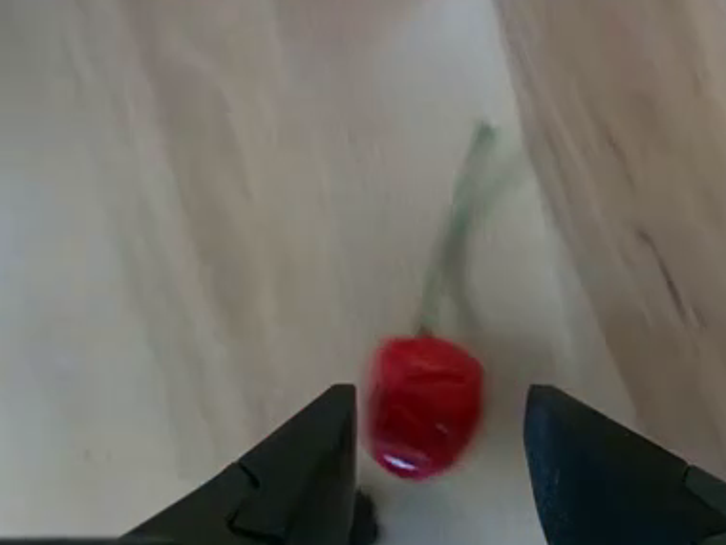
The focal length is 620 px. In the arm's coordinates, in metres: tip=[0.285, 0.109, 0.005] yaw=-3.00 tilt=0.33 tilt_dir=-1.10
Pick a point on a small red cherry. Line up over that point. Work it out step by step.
Small red cherry: at (423, 404)
Going straight down, the gripper lands at: (454, 407)
Gap right in the image: about -0.006 m
Gap up in the image: about 0.001 m
Image right, in the arm's axes = (cos(yaw), sin(yaw)) = (cos(-3.00), sin(-3.00)) = (-0.990, -0.141)
Image up, in the arm's axes = (-sin(yaw), cos(yaw)) = (0.141, -0.990)
Move = gap right * image right + gap up * image up = -0.006 * (-0.990, -0.141) + 0.001 * (0.141, -0.990) = (0.006, 0.000) m
Target = tip + move = (0.285, 0.109) + (0.006, 0.000) = (0.291, 0.109) m
Length of the move = sqrt(0.006^2 + 0.000^2) = 0.006 m
Lined up before moving (within 0.02 m)? 0.006 < 0.02, so yes
